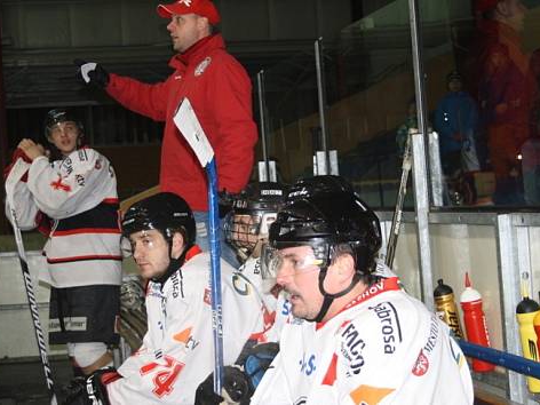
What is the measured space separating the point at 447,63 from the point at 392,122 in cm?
67

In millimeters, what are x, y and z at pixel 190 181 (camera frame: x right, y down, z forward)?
(-337, -90, 4503)

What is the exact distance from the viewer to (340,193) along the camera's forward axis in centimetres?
246

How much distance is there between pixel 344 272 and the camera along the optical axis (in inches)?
92.0

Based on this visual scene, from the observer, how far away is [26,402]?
664 centimetres

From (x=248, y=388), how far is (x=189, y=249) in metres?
0.78

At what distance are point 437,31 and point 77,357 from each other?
7.78 ft

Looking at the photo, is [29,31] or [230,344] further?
[29,31]

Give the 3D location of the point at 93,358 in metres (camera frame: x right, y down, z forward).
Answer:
(-0.87, 0.77, 5.24)

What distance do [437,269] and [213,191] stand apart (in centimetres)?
128

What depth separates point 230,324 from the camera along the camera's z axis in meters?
3.53

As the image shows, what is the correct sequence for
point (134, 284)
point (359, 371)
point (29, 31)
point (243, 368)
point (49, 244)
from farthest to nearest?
point (29, 31), point (134, 284), point (49, 244), point (243, 368), point (359, 371)

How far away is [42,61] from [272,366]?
37.8 ft

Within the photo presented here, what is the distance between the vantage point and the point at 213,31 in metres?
4.70

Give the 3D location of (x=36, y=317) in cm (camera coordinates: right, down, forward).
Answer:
(-115, 56, 518)

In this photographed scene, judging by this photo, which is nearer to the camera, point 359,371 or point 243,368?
point 359,371

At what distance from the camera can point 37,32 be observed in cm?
1360

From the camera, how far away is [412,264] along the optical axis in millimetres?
4676

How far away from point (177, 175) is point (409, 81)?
3.53ft

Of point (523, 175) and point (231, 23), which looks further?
point (231, 23)

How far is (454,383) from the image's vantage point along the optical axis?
88.9 inches

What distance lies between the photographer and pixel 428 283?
434cm

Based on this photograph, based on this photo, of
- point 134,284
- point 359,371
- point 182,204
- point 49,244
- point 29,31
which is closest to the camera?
point 359,371
